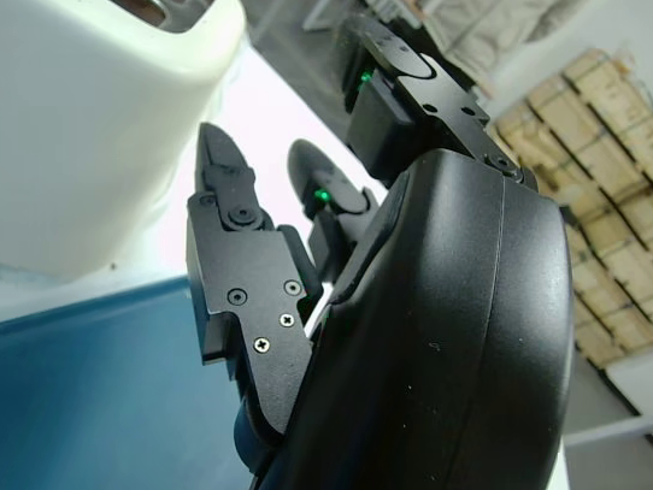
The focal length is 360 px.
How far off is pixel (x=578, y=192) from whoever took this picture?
Around 273.2 cm.

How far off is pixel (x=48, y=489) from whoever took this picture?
Around 15.9 cm.

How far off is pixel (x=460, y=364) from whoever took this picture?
Around 5.4 cm.

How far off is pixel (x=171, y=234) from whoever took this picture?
Around 27.5 cm.

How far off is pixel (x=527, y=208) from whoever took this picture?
Around 7.3 cm.

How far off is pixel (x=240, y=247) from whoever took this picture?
Around 7.9 cm.

